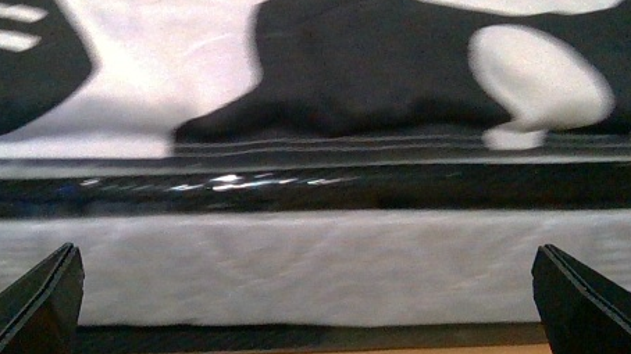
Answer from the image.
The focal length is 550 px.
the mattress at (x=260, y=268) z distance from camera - 0.19m.
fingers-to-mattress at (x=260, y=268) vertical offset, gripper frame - 0.06m down.
